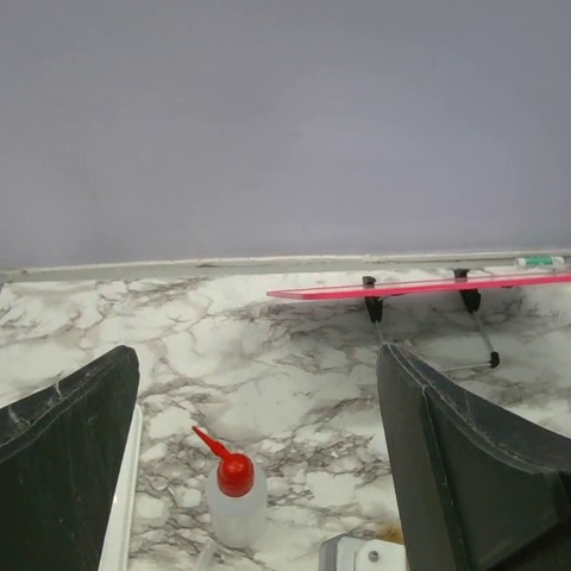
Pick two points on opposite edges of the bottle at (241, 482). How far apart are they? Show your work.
Physical span ≈ 5.5 cm
Opposite edges: (206, 489), (264, 478)
Span in pixels = √((264 − 206)² + (489 − 478)²) = 59 px
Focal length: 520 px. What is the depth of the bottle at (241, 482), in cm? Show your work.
Depth = focal length × physical span / span in pixels = 520 × 5.5 / 59 = 48.5 cm
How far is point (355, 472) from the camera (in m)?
0.597
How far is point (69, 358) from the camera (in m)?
0.687
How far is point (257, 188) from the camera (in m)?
0.737
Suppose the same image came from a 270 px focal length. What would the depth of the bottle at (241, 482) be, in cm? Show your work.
Depth = focal length × physical span / span in pixels = 270 × 5.5 / 59 = 25.2 cm
